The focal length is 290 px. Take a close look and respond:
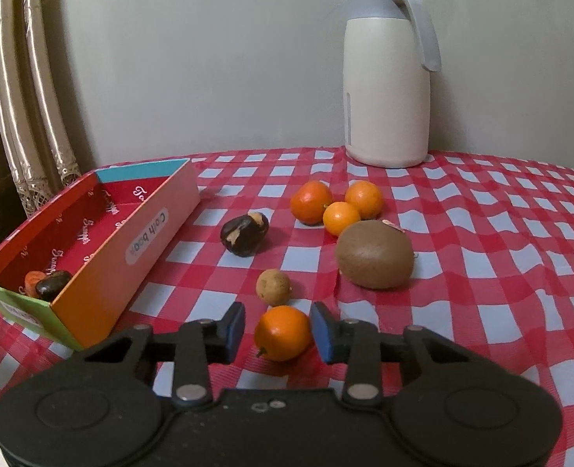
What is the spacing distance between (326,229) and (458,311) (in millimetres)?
143

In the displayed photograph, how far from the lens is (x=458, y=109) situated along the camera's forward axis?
0.424 m

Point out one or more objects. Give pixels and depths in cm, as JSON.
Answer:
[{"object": "open red box", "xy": [102, 272], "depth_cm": 17.9}, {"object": "dark fruit", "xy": [53, 283], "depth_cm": 19.3}, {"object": "tan round fruit", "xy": [273, 286], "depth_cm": 18.7}, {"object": "brown kiwi", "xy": [374, 254], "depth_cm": 18.8}]

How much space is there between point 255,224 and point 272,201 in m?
0.102

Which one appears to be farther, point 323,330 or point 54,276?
point 54,276

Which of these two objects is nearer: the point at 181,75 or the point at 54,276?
the point at 54,276

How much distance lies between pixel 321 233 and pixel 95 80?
65.6 centimetres

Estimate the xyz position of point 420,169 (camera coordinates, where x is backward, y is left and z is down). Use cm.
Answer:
(-37.3, -18.8, -9.0)

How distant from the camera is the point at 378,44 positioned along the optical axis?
0.971 feet

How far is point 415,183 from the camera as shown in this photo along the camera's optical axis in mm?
335

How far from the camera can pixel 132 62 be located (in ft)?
1.581

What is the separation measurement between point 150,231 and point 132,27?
516 millimetres

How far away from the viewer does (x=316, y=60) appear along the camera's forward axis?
17.31 inches

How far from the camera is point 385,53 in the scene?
0.981ft

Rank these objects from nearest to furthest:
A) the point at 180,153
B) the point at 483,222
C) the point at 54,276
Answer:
the point at 54,276, the point at 483,222, the point at 180,153

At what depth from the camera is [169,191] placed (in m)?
0.274

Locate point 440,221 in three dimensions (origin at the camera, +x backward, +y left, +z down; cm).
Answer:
(-26.3, -15.4, -1.2)

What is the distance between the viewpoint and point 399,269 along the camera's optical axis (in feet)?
0.604
